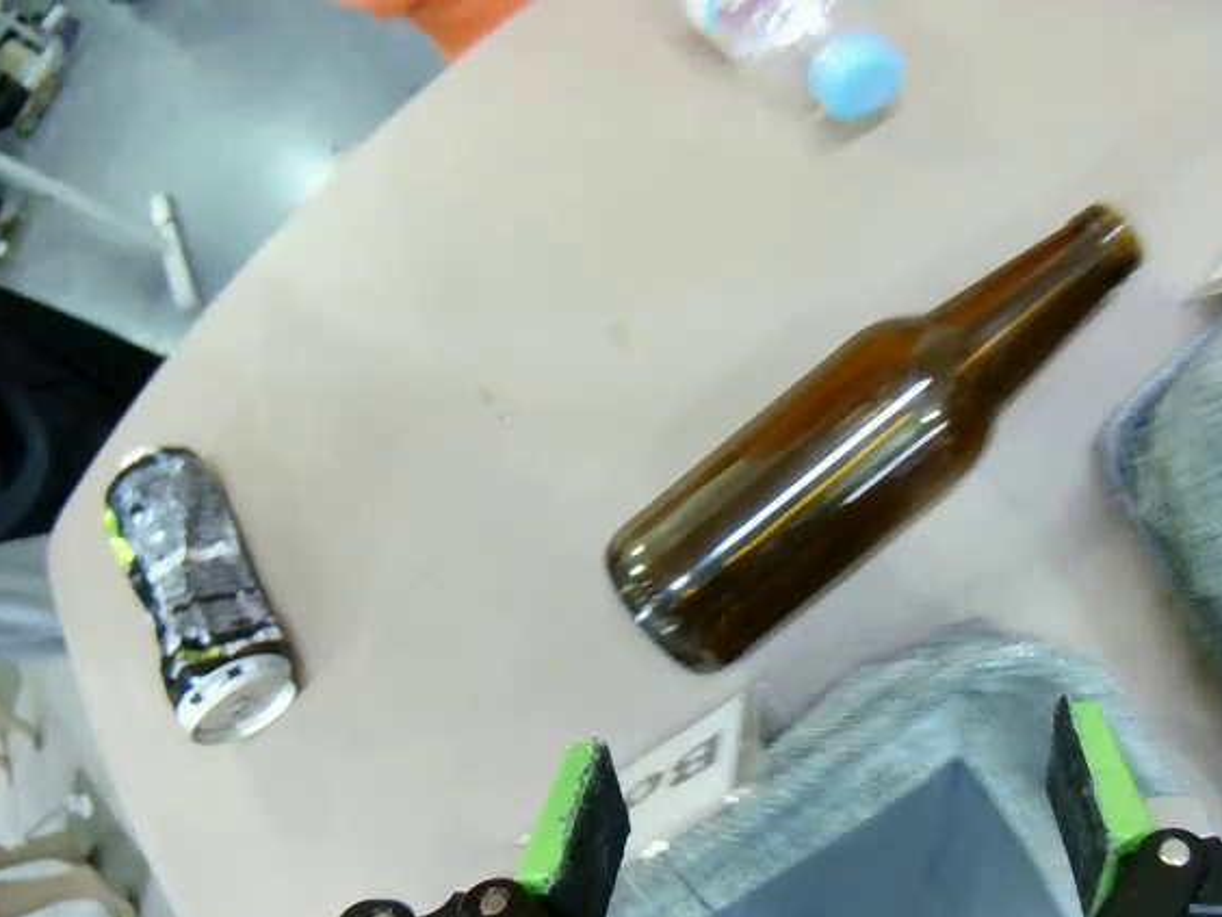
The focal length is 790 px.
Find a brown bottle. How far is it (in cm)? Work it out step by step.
Location: (861, 445)
Endpoints: (828, 358), (940, 494)
Apparent size = sqrt((940 - 828)^2 + (494 - 358)^2) = 176 px
Actual size: about 5.1 cm
Depth = focal length * actual size / apparent size = 790 * 5.1 / 176 = 22.9 cm
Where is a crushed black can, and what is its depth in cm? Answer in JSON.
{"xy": [196, 592], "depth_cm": 28.4}
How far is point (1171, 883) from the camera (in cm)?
7.8
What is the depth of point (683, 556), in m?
0.215
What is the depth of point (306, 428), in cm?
32.5
